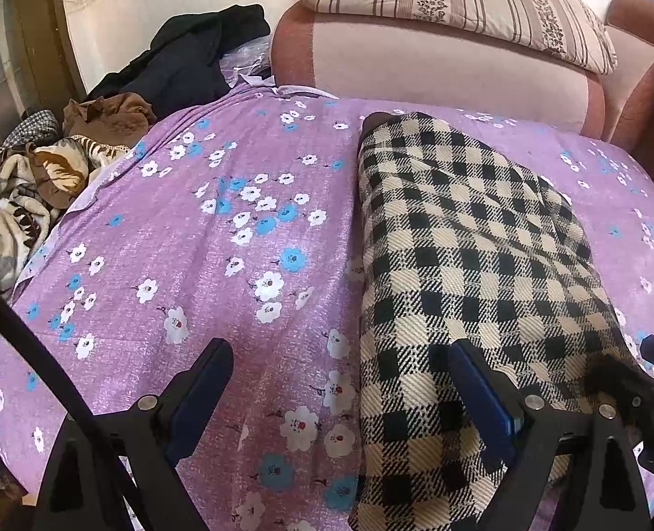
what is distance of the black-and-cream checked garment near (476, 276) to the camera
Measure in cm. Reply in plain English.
In camera coordinates, the black-and-cream checked garment near (476, 276) has a depth of 14.5cm.
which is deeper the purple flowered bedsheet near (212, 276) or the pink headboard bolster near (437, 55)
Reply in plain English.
Given the purple flowered bedsheet near (212, 276) and the pink headboard bolster near (437, 55), the farther one from the lens is the pink headboard bolster.
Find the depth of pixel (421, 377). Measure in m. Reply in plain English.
The z-distance from the camera to pixel (421, 377) is 0.114m.
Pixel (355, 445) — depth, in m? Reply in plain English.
From the viewpoint of this photo, pixel (355, 445) is 0.146m away.
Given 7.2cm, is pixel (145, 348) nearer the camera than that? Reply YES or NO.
NO
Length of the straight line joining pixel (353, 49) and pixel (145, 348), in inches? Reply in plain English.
From pixel (353, 49) to pixel (145, 348) it is 22.2in.
